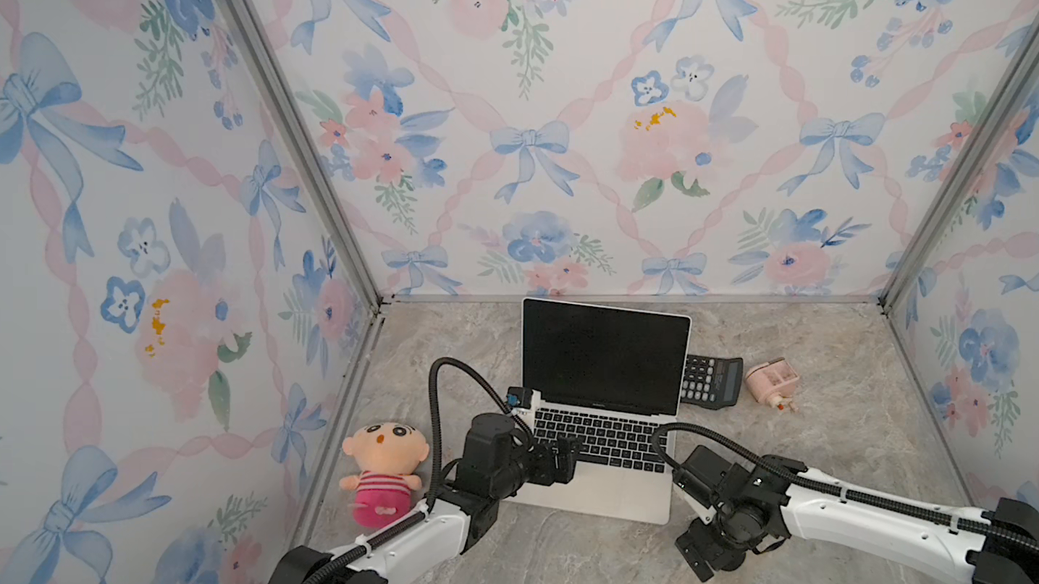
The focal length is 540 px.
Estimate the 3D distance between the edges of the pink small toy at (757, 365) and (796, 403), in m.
0.110
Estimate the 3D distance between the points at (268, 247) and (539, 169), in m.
0.482
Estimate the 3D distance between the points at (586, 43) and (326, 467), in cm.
86.0
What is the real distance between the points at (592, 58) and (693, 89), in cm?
17.7
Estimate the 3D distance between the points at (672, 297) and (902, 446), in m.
0.562
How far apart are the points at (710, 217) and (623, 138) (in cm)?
25.2
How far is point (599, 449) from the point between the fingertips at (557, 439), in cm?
11.1
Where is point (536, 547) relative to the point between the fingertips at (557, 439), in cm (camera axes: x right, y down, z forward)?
-3.2, 17.3, -1.6
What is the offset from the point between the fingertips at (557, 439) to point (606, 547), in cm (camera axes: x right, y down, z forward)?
8.1, 17.3, -1.7
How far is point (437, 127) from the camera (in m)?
0.955
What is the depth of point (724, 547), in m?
0.732
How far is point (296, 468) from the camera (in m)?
0.970
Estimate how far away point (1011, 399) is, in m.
0.901
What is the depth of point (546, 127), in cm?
96.0
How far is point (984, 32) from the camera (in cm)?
83.4
